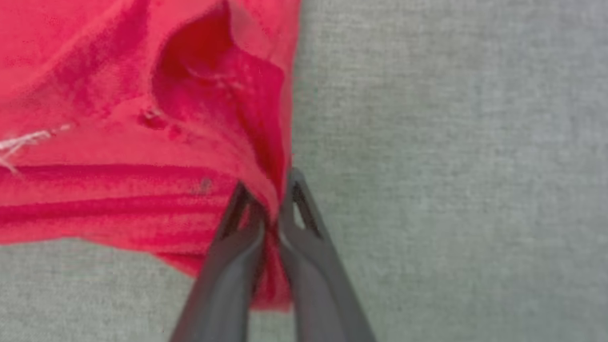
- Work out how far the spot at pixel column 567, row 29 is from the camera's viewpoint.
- Around 13.0 centimetres.
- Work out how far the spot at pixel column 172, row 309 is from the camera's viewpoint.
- Around 12.9 centimetres.
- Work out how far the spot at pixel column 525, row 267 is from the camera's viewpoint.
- Around 13.6 centimetres.
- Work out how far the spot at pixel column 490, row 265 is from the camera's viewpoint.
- Around 13.5 centimetres.
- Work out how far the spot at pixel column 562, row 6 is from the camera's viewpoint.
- Around 13.0 centimetres.
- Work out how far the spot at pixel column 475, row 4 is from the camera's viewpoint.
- Around 12.7 centimetres.
